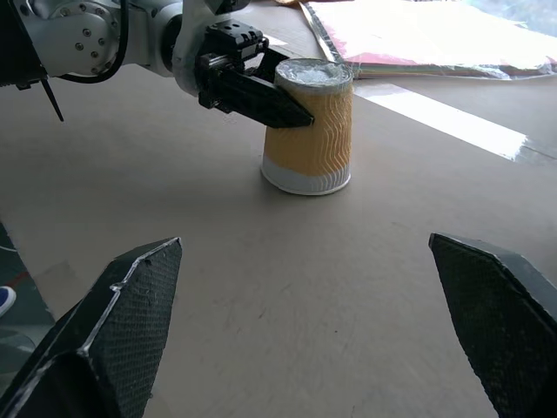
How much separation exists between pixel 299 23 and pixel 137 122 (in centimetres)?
33.9

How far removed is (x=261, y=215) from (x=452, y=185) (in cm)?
15.5

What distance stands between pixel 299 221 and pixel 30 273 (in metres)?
0.173

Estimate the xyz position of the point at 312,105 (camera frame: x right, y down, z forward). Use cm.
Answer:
(2.7, -7.0, 23.3)

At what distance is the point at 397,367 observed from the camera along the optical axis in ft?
0.559

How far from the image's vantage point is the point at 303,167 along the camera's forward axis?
0.845 ft

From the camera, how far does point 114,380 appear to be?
6.3 cm

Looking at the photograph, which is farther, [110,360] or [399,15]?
[399,15]

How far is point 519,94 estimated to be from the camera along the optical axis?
380 millimetres

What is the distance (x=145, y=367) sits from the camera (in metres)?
0.074

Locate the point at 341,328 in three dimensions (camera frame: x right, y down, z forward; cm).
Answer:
(3.7, 6.5, 18.7)

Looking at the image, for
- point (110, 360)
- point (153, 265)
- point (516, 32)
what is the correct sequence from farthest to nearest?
point (516, 32) → point (153, 265) → point (110, 360)

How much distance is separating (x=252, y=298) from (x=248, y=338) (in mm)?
24

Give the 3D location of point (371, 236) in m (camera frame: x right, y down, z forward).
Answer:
(0.067, 0.019, 0.235)

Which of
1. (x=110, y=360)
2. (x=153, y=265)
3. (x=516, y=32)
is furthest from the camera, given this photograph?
(x=516, y=32)

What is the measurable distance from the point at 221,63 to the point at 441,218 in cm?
19.2

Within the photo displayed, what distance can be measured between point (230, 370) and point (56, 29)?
249mm

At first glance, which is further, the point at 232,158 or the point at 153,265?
the point at 232,158

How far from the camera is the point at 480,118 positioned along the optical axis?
341 millimetres

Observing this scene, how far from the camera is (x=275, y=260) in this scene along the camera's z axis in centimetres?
21.9

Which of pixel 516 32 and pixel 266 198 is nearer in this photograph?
pixel 266 198

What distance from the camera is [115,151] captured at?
30.4 cm

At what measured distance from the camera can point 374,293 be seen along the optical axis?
0.202 m
